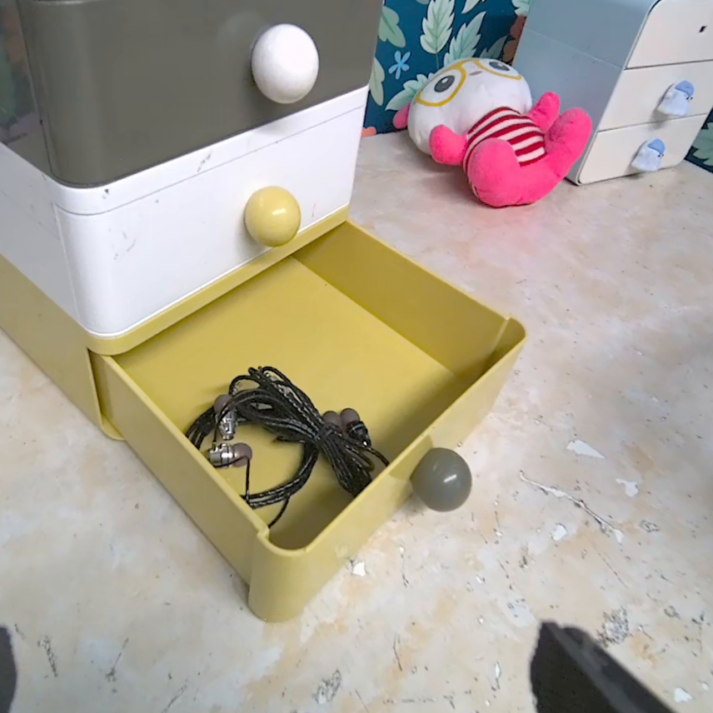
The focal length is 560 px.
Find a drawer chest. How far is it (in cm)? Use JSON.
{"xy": [640, 32], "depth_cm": 48.3}
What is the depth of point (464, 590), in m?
0.269
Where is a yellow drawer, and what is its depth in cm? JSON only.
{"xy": [379, 337], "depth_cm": 38.1}
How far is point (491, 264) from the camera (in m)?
0.479
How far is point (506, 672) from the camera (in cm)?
24.3
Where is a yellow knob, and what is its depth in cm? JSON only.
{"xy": [273, 208], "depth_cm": 27.7}
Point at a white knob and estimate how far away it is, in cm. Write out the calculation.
Pixel: (285, 62)
Endpoints: (251, 63), (318, 63)
Size in pixels = 318 - 251 = 67 px
Real size ≈ 2.8 cm
Distance = focal length · real size / size in pixels = 560 · 2.8 / 67 = 23.4 cm
